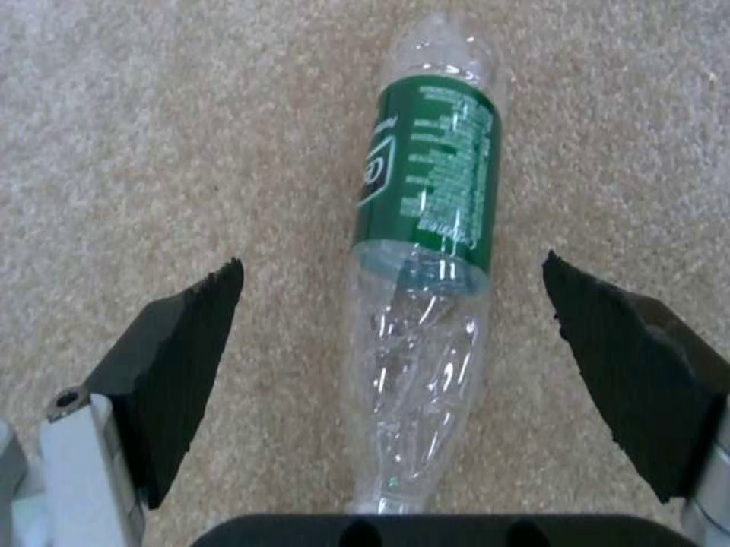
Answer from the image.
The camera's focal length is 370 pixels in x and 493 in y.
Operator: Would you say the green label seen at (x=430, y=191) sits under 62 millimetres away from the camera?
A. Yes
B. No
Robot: B. No
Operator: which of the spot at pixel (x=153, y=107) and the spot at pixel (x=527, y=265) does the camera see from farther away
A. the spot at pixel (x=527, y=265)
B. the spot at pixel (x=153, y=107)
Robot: B. the spot at pixel (x=153, y=107)
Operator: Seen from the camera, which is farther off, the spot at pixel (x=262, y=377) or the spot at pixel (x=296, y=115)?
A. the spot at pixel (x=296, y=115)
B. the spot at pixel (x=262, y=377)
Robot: A. the spot at pixel (x=296, y=115)
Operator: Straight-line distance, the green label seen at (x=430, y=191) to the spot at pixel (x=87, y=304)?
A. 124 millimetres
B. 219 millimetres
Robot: B. 219 millimetres
